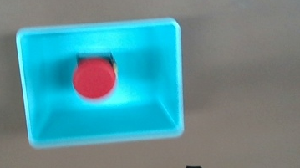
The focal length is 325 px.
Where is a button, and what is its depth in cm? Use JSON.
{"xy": [93, 79], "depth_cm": 27.6}
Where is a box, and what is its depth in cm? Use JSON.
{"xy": [32, 99], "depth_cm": 30.1}
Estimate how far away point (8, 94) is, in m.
0.357
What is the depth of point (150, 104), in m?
0.358
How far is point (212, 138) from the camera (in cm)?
37.9
